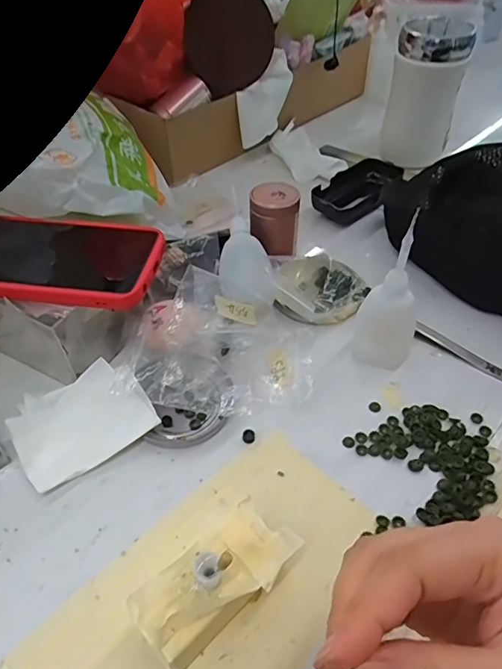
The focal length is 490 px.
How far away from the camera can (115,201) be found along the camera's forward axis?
42.0 cm

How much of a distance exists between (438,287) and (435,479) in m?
0.193

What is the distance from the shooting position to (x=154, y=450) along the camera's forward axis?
13.00 inches

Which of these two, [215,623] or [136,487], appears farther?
[136,487]

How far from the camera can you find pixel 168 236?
18.74 inches

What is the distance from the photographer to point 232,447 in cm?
33.2

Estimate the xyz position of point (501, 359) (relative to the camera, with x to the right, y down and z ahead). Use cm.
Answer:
(19.4, 2.0, 38.0)

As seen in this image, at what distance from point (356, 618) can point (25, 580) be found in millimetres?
206

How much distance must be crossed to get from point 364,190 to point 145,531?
430mm

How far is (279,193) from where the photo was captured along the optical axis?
1.428ft

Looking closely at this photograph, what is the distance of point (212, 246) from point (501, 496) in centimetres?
28.7

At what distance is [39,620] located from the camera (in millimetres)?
260

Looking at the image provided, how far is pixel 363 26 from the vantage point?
26.28 inches

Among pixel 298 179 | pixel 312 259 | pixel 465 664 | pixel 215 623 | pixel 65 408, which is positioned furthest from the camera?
pixel 298 179

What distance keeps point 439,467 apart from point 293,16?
54.2 cm

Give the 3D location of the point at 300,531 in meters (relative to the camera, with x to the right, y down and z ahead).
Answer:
(0.030, 0.119, 0.291)

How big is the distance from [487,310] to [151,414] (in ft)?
0.965

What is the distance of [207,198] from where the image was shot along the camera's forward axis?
0.543 m

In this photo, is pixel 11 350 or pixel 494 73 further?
pixel 494 73

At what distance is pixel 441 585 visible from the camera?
0.164 m

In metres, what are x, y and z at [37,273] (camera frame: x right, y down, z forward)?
(-0.193, -0.055, 0.439)

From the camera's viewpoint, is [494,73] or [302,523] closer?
[302,523]

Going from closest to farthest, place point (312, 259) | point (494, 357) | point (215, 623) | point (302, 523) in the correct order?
point (215, 623), point (302, 523), point (494, 357), point (312, 259)
